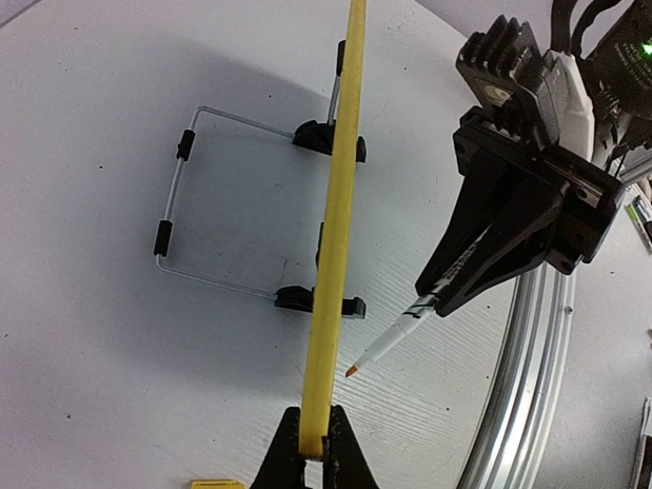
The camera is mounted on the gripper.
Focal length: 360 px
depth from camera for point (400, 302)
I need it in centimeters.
32.4 cm
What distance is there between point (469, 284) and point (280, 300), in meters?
0.158 m
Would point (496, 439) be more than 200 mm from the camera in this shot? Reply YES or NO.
YES
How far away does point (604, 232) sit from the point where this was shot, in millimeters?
153 mm
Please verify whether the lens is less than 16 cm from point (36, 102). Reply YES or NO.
NO
